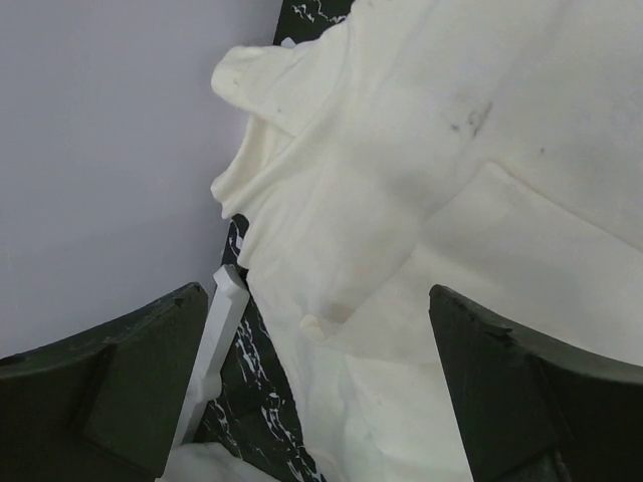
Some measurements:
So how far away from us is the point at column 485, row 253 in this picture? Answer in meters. 0.183 m
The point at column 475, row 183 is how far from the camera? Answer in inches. 7.2 in
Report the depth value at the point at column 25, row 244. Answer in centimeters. 27.6 cm
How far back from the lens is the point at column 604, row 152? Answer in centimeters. 14.2 cm
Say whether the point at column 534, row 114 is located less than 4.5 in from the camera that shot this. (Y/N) N
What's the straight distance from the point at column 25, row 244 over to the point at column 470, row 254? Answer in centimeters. 29.6 cm
